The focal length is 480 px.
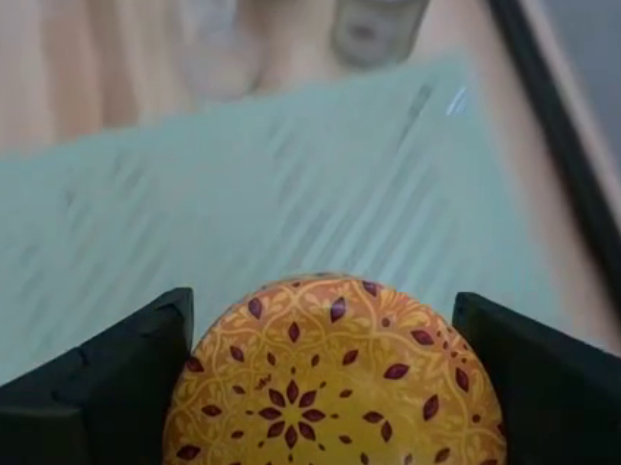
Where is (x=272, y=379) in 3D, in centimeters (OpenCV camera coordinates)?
(-0.6, 2.4, 7.9)

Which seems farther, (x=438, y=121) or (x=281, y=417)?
(x=438, y=121)

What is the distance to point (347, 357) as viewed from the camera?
0.261 feet

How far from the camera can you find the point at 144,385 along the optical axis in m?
0.076

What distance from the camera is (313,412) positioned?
0.078 metres

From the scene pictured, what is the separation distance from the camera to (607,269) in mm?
359

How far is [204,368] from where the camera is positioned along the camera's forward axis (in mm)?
80

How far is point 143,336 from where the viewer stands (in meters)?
0.078

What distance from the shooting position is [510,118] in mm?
403

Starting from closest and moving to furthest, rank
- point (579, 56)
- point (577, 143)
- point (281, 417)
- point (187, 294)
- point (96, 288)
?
point (281, 417) → point (187, 294) → point (96, 288) → point (577, 143) → point (579, 56)

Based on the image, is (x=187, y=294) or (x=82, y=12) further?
(x=82, y=12)

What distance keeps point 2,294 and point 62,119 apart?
23.3 cm

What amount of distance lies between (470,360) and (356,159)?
164mm

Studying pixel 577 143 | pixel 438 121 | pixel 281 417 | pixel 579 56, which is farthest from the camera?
pixel 579 56

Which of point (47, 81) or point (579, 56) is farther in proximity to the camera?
point (579, 56)

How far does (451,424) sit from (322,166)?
0.554 ft

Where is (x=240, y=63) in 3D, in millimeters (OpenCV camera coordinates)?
(-62, -147, 412)

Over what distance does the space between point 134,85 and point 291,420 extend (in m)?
0.394

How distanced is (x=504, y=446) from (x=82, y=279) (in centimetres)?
19.4

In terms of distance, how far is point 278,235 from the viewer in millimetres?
225

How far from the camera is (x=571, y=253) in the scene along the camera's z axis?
0.373m

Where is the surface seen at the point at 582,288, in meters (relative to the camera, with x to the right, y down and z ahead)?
(0.201, 0.041, 0.366)

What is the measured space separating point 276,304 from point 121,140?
187 millimetres
